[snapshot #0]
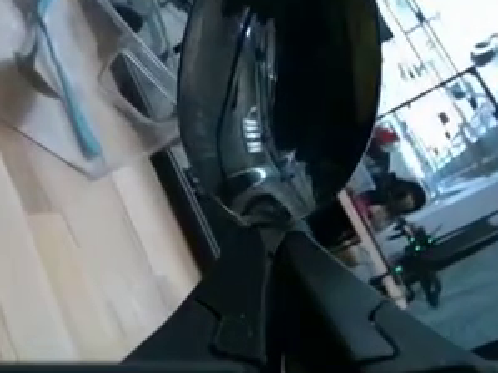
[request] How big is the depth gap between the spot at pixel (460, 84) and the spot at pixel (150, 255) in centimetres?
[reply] 338.4 centimeters
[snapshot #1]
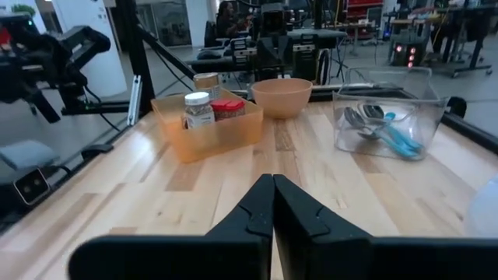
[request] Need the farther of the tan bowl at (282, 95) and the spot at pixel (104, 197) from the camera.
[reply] The tan bowl at (282, 95)
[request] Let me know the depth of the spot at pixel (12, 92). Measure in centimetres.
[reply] 58.9 centimeters
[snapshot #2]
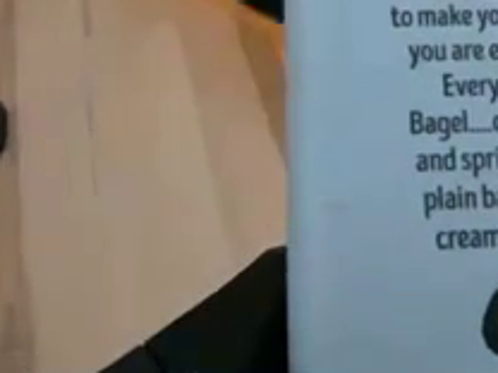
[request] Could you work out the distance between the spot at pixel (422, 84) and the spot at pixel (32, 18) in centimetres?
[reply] 36.6 centimeters
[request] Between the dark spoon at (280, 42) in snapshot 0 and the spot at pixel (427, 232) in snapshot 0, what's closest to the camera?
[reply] The dark spoon at (280, 42) in snapshot 0
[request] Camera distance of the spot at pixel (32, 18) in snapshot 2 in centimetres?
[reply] 41.3 centimeters
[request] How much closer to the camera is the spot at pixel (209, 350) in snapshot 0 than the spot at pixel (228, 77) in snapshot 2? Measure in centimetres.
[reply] 31.0 centimeters
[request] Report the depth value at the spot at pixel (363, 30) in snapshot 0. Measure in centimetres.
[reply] 11.7 centimeters
